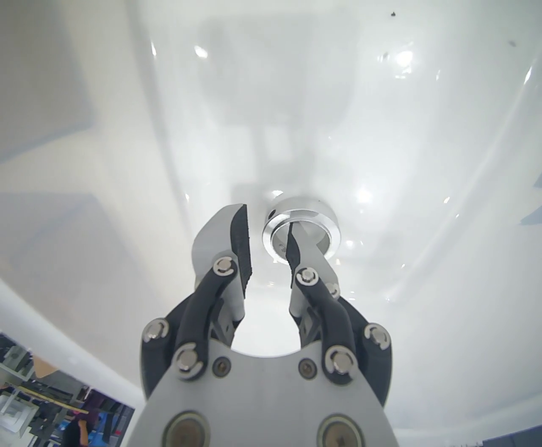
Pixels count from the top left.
More than 50 mm between the camera and the spot at pixel (132, 20)?
A. Yes
B. No
-> A.
depth from camera for the spot at pixel (283, 85)
A. 53 mm
B. 90 mm
C. 19 mm
D. 32 mm
-> B.
How far is the spot at pixel (432, 164) from where the picture was taken?
A. 103 mm
B. 224 mm
-> A.
I want to know how far the spot at pixel (121, 201) is from the camera.
A. 215 mm
B. 145 mm
-> B.
In this picture, how far from the camera is the spot at pixel (348, 63)?
A. 19 mm
B. 9 mm
C. 40 mm
D. 82 mm
-> D.
What depth would a depth sensor at the camera report for the spot at pixel (348, 242)?
A. 142 mm
B. 33 mm
C. 293 mm
D. 69 mm
-> A.
Estimate the real-world distance between the spot at pixel (132, 20) and the spot at pixel (283, 85).
A. 334 mm
B. 157 mm
C. 74 mm
-> C.
